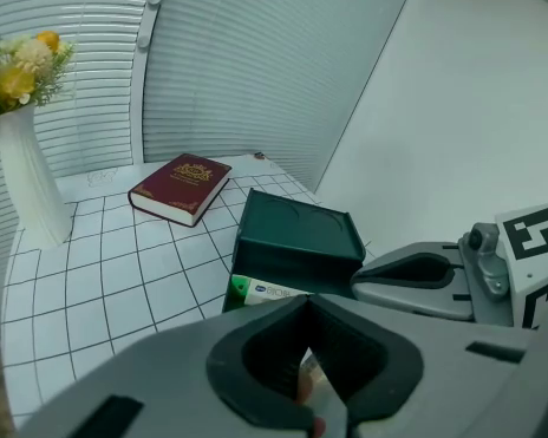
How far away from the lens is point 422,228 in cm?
80.0

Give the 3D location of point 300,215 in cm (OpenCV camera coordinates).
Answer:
(5.5, -0.7, 37.0)

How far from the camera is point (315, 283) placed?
0.340m

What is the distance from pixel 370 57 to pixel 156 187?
118.1 centimetres

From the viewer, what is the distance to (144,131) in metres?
0.448

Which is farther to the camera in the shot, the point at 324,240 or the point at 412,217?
the point at 412,217

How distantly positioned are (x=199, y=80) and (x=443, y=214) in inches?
48.02

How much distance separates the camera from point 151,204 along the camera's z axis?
1.103ft

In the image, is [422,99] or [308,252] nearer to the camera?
[308,252]

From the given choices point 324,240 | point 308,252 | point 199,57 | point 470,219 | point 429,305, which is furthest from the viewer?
point 470,219

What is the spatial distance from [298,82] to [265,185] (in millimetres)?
478

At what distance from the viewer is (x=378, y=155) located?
90.3 cm

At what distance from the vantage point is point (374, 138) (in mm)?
892

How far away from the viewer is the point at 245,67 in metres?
0.478

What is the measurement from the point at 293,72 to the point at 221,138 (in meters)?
0.386

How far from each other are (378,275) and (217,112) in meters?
0.644

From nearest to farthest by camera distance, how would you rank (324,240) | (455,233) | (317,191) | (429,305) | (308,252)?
(429,305)
(308,252)
(324,240)
(455,233)
(317,191)

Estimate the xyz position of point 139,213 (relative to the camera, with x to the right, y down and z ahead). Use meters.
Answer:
(-0.288, -0.010, 0.348)

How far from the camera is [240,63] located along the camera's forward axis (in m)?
0.458

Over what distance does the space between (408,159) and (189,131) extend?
3.416ft

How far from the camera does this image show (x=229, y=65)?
449 millimetres

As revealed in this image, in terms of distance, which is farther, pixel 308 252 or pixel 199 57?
pixel 199 57

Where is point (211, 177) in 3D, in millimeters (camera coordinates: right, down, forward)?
(-156, -101, 434)
